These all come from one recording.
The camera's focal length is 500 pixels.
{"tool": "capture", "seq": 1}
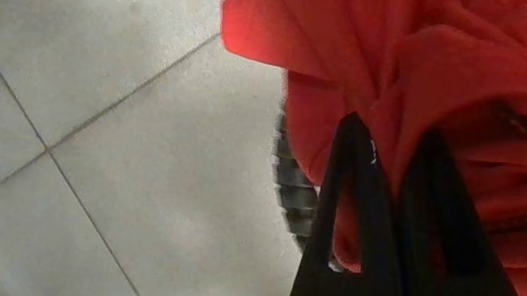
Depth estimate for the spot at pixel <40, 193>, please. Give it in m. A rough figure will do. 0.81 m from the camera.
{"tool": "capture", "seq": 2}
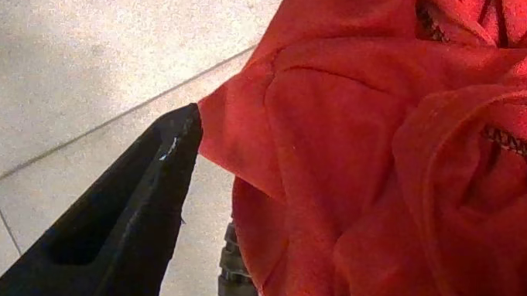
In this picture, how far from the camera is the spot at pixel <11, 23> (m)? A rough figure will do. Somewhere near 0.72 m.
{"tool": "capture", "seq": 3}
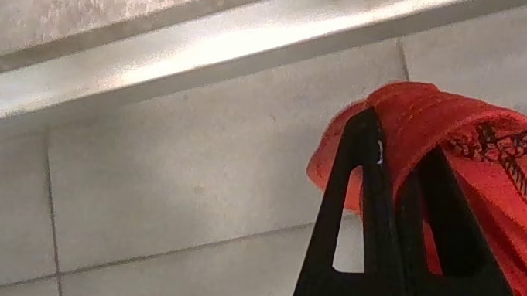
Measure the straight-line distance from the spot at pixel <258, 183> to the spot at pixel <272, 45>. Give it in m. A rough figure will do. Around 0.22 m, point to point.
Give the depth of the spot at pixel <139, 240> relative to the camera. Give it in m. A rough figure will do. Approximately 0.85 m.
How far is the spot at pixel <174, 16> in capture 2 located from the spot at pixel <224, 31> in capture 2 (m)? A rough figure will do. approx 0.07 m
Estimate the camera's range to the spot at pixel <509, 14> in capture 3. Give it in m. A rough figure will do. Looks like 0.78 m.
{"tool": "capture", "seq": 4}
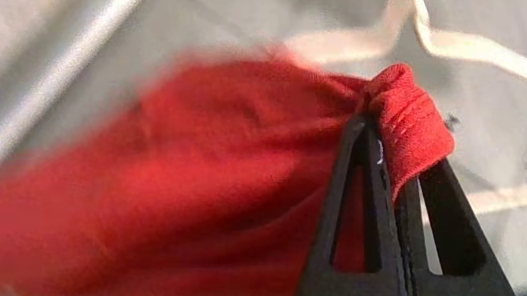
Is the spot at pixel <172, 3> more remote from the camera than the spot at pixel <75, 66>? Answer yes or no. Yes
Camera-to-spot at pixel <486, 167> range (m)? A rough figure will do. The spot at pixel <486, 167> sits about 1.13 m away.
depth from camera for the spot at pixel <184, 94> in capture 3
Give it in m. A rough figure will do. Maybe 0.89 m.
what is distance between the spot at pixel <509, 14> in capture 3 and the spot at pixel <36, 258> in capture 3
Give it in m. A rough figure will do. That's roughly 0.89 m.
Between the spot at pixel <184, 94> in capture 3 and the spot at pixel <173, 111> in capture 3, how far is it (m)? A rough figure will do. My estimate is 0.04 m.
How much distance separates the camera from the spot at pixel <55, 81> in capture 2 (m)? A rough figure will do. Maybe 0.71 m.
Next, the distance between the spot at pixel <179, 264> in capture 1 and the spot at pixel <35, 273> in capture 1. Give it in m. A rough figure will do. Best guess: 0.26 m.
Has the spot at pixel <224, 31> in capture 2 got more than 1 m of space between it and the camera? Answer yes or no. No
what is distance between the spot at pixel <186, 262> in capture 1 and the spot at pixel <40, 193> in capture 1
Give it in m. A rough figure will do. roughly 0.25 m
